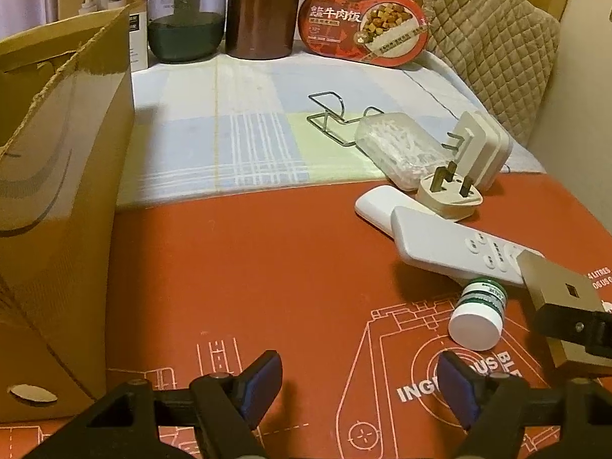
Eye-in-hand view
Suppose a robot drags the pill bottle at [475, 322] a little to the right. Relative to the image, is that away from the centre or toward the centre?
Away from the centre.

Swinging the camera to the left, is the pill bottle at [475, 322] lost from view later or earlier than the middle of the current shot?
Earlier.

